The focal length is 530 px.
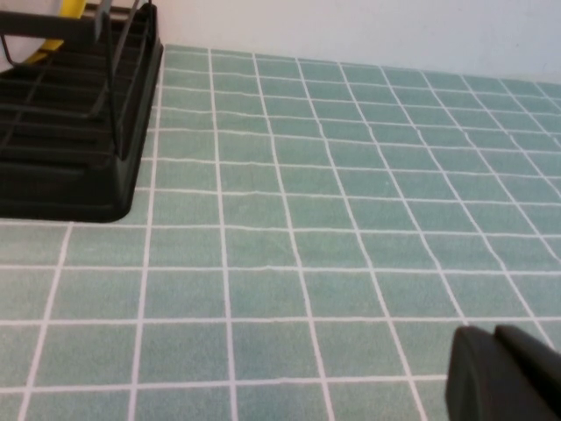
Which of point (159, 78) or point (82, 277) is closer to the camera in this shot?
point (82, 277)

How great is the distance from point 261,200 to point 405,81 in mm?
210

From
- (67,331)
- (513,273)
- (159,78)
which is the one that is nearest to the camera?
(67,331)

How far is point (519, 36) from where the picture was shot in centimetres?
46.1

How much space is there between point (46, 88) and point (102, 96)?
72 mm

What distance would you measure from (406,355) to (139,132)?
0.660ft

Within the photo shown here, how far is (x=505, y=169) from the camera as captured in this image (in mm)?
375

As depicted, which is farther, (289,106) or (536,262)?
(289,106)

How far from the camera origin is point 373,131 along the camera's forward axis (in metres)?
0.389

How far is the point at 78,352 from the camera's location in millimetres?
227

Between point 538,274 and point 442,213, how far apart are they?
63 millimetres

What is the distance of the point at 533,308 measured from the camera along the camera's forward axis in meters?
0.282

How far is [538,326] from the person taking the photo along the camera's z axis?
0.273 meters

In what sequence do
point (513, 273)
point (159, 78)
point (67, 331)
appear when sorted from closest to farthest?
1. point (67, 331)
2. point (513, 273)
3. point (159, 78)

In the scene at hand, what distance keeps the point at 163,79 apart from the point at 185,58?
0.039m

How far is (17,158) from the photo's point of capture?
0.879 ft

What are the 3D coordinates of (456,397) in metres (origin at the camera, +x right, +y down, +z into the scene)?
(0.036, 0.036, 0.106)

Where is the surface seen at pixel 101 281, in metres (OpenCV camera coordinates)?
(-0.083, 0.031, 0.256)

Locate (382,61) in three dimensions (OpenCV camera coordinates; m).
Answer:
(0.095, -0.135, 0.465)

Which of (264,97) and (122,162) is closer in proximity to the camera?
(122,162)

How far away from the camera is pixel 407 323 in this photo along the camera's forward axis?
263mm

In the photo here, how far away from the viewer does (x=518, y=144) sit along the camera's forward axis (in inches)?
15.84

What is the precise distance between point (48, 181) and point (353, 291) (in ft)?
0.540
